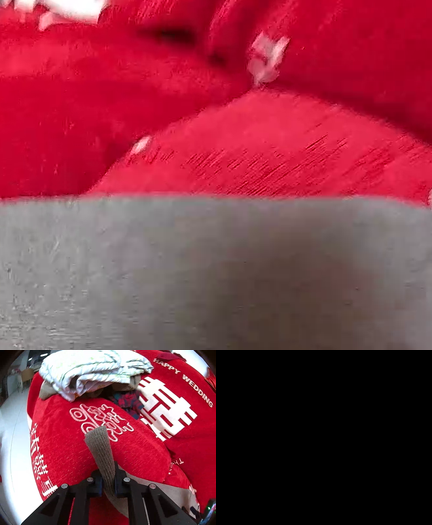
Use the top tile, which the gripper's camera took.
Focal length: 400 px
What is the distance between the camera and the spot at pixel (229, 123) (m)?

Seen from the camera, the spot at pixel (229, 123) lies at a depth of 0.263 metres.

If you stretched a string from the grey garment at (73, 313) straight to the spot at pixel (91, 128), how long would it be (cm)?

The direct distance between the grey garment at (73, 313) and the spot at pixel (91, 128) works out to 14.9 centimetres.

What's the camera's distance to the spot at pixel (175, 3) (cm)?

The distance between the lens and the spot at pixel (175, 3) is 30.2 centimetres.

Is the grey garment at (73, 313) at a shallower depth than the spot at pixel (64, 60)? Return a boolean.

True

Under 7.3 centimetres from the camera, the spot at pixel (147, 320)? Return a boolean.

False

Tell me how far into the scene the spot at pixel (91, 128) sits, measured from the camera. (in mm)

The spot at pixel (91, 128) has a depth from the camera of 260 millimetres.

